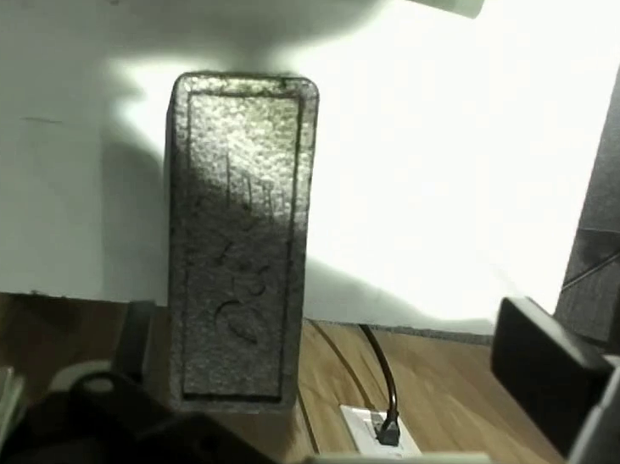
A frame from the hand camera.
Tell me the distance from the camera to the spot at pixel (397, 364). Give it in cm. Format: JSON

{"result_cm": 112.1}

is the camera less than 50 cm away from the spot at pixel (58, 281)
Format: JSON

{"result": true}

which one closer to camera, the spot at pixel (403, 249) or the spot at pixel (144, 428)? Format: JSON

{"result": "spot at pixel (144, 428)"}

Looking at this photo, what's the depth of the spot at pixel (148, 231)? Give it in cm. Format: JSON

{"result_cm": 24.6}

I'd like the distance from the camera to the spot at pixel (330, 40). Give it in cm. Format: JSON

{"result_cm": 24.2}

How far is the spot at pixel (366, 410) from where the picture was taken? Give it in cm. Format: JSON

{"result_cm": 90.1}

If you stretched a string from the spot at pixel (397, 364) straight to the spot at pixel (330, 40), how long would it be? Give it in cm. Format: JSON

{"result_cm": 94.2}

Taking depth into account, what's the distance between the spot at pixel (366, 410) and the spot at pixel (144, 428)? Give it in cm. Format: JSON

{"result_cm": 84.9}

